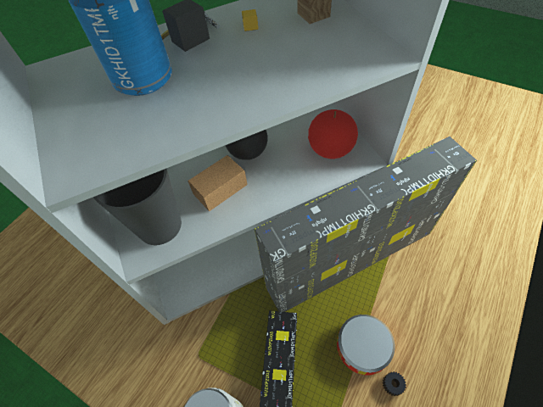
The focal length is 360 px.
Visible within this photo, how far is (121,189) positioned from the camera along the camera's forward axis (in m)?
0.458

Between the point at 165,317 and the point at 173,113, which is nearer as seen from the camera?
the point at 173,113

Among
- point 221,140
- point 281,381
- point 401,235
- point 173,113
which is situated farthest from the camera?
point 401,235

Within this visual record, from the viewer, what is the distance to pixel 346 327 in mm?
556

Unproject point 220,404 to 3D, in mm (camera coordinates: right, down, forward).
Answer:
(-61, 238, 423)

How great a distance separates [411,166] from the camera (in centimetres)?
49.8

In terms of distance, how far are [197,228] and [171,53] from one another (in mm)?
226

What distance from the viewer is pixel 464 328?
0.580 meters

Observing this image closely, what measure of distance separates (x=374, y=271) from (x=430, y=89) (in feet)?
1.756

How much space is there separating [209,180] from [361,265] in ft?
1.006

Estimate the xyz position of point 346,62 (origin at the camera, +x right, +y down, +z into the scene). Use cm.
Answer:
(8.4, -15.9, 40.0)

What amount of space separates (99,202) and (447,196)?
1.615 feet

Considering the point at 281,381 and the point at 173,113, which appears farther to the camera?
the point at 281,381

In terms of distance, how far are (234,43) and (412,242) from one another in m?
0.466

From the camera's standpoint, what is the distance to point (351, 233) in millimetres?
482

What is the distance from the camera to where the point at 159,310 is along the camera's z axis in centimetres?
57.9

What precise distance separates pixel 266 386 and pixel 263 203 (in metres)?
0.264

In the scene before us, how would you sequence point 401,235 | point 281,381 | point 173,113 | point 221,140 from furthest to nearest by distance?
1. point 401,235
2. point 281,381
3. point 173,113
4. point 221,140

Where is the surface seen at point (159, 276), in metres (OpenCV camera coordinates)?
(-0.205, 0.134, 0.650)

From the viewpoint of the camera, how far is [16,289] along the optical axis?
26.22 inches

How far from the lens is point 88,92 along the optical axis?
397 mm

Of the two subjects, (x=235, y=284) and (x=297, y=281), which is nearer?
(x=297, y=281)

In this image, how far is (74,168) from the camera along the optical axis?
335 millimetres
